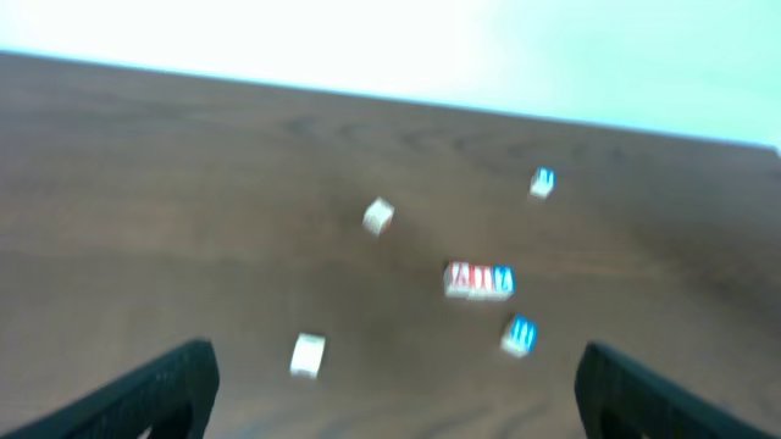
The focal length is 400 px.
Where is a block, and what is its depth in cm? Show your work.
Position in the image: (378, 215)
Edge pixels: (368, 230), (387, 203)
Apparent size = √((387 − 368)² + (230 − 203)²) = 33 px
Actual size ≈ 5.0 cm
Distance = focal length × actual size / apparent size = 400 × 5.0 / 33 = 60.6 cm
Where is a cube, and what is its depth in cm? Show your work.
Position in the image: (519, 337)
Edge pixels: (511, 354), (528, 320)
Apparent size = √((528 − 511)² + (354 − 320)²) = 38 px
Actual size ≈ 5.1 cm
Distance = focal length × actual size / apparent size = 400 × 5.1 / 38 = 53.7 cm
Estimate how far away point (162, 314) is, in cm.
46.4
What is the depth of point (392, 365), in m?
0.483
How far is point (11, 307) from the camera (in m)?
0.438
